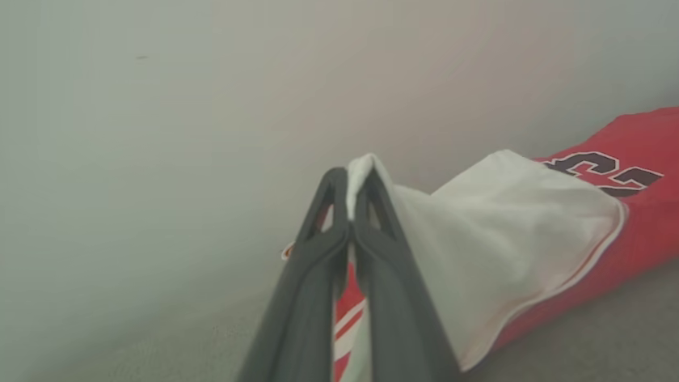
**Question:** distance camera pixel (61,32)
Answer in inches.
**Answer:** 13.5 inches

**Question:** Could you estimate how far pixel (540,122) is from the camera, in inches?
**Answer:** 19.6 inches

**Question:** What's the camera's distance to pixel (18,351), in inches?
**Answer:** 20.6 inches

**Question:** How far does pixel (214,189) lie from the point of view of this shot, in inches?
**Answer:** 17.9 inches

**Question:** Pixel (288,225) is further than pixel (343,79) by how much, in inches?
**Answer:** 3.2 inches

